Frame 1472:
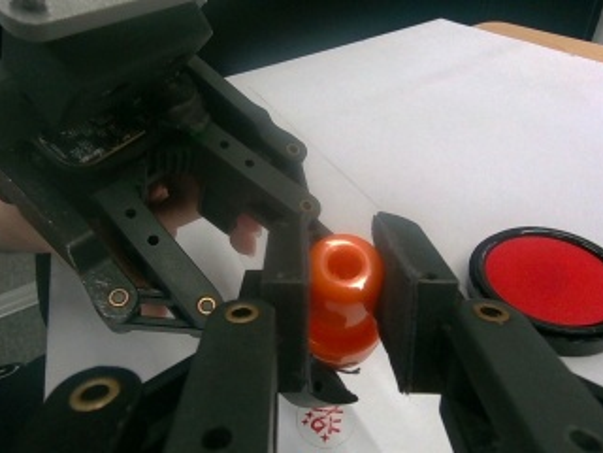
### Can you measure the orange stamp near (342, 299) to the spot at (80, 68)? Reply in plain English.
As the crow flies, the orange stamp near (342, 299) to the spot at (80, 68) is 7.3 cm.

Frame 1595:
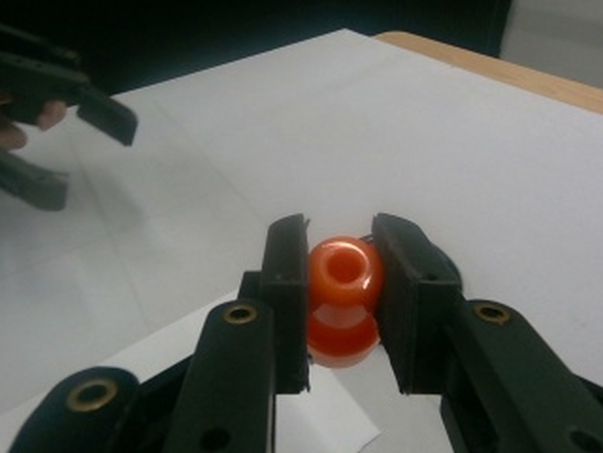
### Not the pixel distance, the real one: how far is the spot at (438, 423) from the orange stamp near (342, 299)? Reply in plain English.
The vector from the spot at (438, 423) to the orange stamp near (342, 299) has a length of 11.3 cm.

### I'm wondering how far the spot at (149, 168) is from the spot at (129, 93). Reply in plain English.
The distance separating the spot at (129, 93) and the spot at (149, 168) is roughly 17.2 cm.

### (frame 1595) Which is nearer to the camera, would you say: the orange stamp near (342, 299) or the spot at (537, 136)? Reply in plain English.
Of the orange stamp near (342, 299) and the spot at (537, 136), the one in front from the camera's view is the orange stamp near (342, 299).

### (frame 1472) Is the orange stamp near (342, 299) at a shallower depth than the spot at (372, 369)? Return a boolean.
true

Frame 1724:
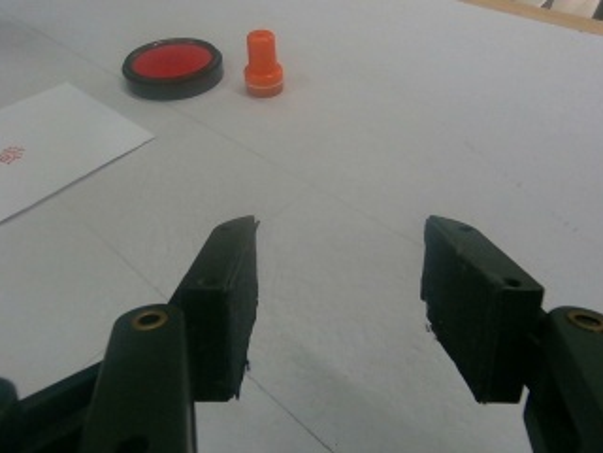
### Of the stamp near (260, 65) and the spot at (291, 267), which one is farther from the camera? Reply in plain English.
Checking the spot at (291, 267) against the stamp near (260, 65), the farther from the camera turns out to be the stamp near (260, 65).

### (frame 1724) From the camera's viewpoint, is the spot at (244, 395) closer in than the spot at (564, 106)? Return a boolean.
true

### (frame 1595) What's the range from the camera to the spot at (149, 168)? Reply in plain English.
The spot at (149, 168) sits 34.1 cm from the camera.

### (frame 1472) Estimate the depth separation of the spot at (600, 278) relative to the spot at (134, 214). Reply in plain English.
From the camera, the spot at (600, 278) is more distant than the spot at (134, 214) by 6.7 cm.

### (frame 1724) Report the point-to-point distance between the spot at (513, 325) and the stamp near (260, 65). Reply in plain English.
A string stretched from the spot at (513, 325) to the stamp near (260, 65) would measure 23.8 cm.

